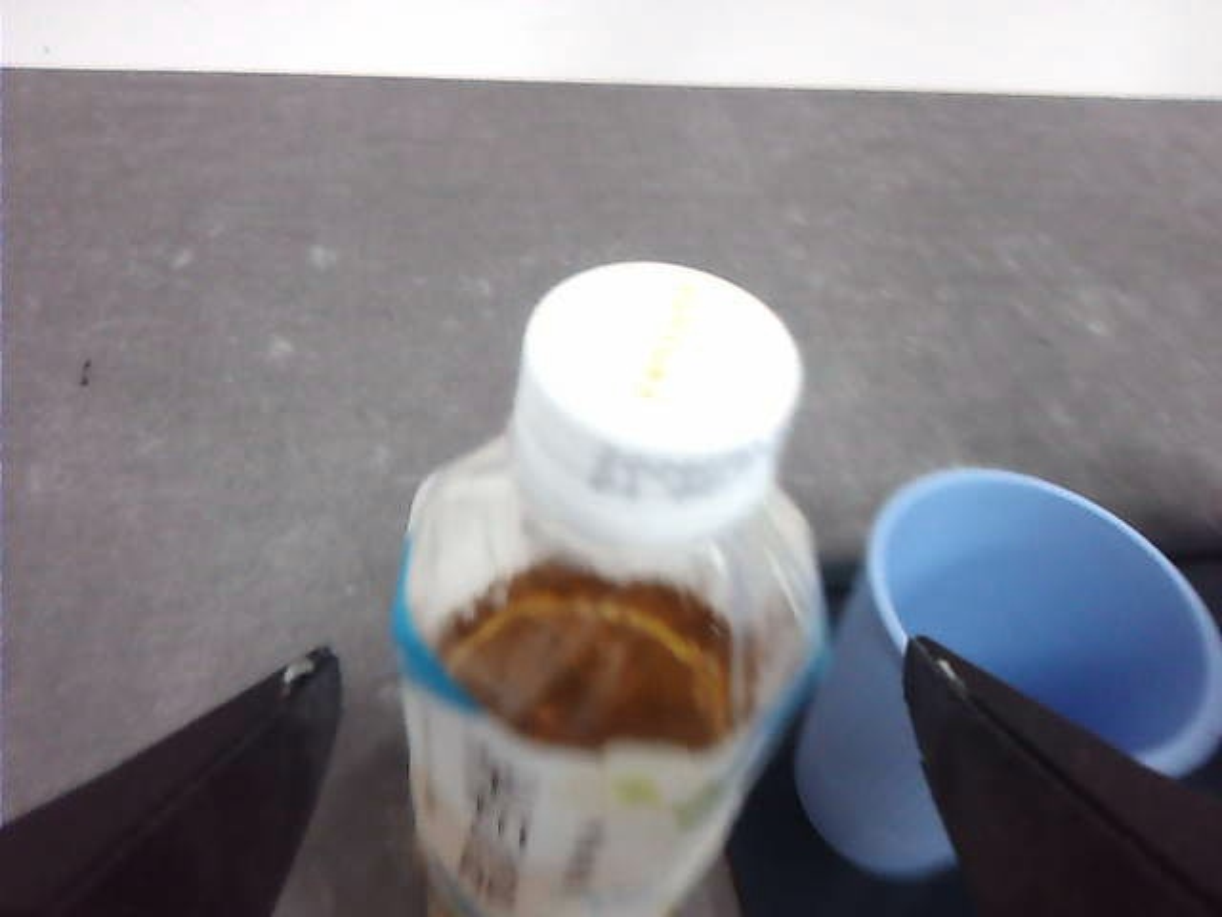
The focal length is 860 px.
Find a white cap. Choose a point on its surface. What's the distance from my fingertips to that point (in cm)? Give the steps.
Where the fingertips would meet: at (632, 668), depth ≈ 12.3 cm
White cap: at (659, 375), depth ≈ 10.3 cm
Ahead = object depth − fingertip depth = 10.3 − 12.3 = -2.0 cm
Right of the fingertips ≈ 0.3 cm
Down from the fingertips ≈ -4.0 cm
Distance = √(ahead² + right² + down²) = √((-2.0)² + 0.3² + (-4.0)²) = 4.5 cm
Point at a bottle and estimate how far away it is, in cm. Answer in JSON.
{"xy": [611, 650], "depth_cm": 11.6}
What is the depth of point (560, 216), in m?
0.49
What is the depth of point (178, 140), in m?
0.49
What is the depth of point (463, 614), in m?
0.12
